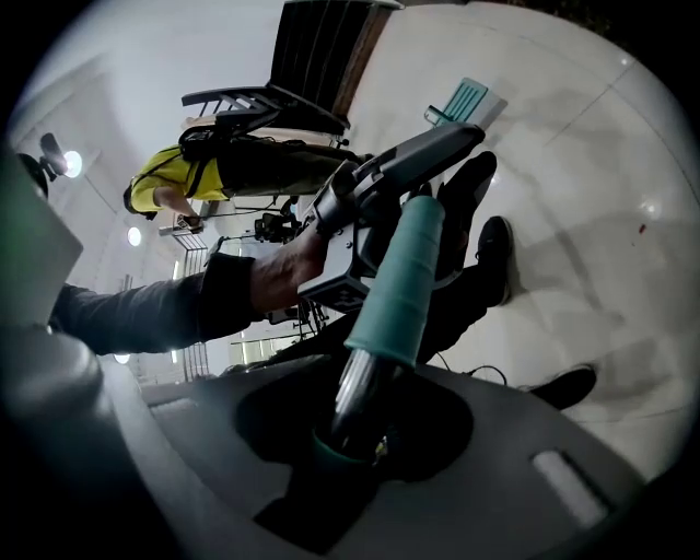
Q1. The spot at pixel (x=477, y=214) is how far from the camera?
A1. 46.4 centimeters

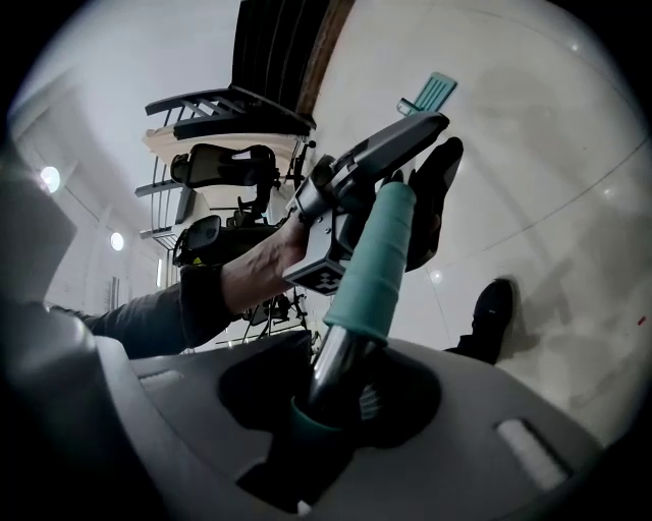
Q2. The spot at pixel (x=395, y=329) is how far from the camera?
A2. 61.8 centimeters

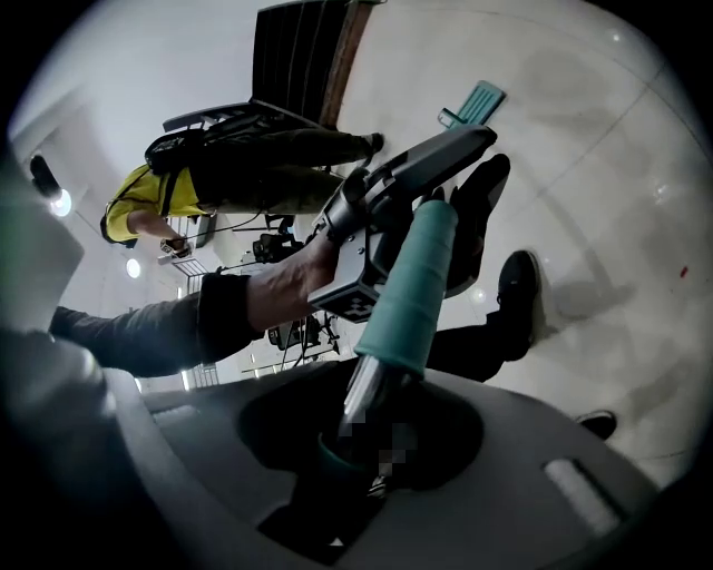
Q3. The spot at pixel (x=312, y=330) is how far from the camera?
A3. 264.9 centimeters

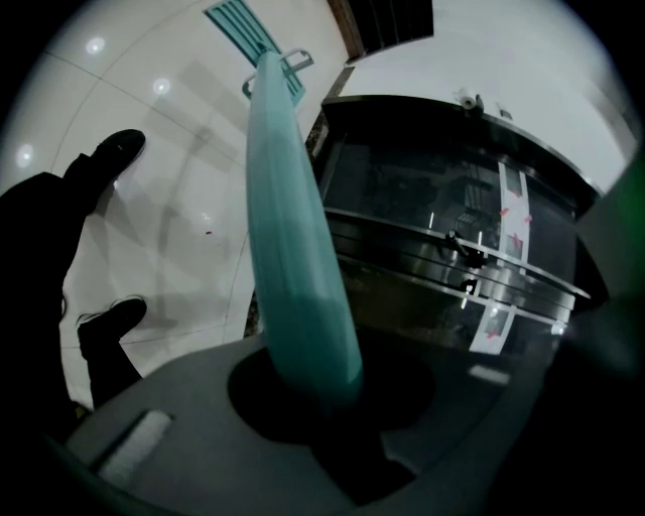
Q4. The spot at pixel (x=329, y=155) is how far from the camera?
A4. 96.4 centimeters

